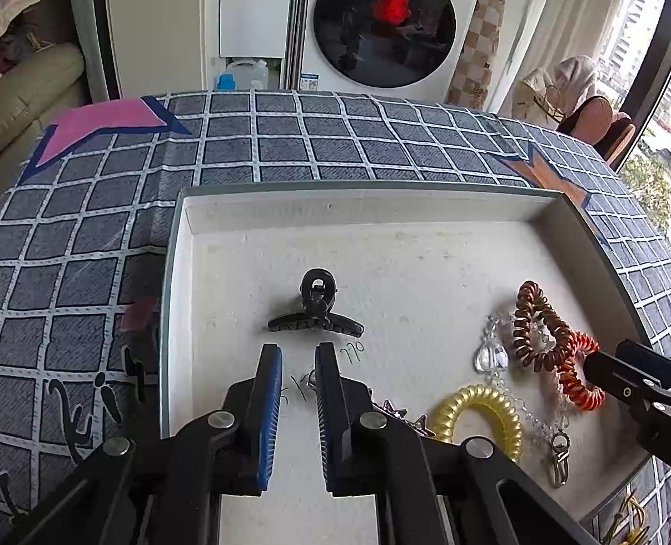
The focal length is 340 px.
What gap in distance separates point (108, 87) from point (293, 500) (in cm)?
106.3

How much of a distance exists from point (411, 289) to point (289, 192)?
87 millimetres

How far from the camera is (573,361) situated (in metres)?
0.16

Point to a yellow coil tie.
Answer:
(480, 414)

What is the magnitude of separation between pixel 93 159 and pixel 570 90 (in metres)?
1.12

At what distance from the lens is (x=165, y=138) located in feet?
0.81

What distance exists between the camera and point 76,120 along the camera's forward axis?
0.818ft

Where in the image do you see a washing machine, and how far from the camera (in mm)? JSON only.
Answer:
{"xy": [385, 14], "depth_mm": 882}

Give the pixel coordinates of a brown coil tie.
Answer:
(538, 331)

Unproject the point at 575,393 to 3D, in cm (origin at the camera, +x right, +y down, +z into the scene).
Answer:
(14.1, 6.9, 15.4)

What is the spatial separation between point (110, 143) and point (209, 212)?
15.9 centimetres

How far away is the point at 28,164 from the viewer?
0.671 ft

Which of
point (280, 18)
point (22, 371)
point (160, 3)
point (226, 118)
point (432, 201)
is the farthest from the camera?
point (280, 18)

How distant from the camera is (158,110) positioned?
26.9 cm

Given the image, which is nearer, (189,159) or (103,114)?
(189,159)

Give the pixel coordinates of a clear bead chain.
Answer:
(491, 358)

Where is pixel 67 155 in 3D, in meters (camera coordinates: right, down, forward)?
(-0.234, -0.104, 0.222)

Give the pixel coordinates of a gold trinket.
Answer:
(630, 531)

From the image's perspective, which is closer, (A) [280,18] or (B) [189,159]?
(B) [189,159]

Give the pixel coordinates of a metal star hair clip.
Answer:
(399, 417)

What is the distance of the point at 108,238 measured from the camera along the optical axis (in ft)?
0.59

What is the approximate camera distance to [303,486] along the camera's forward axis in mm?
124

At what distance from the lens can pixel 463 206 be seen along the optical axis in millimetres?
225
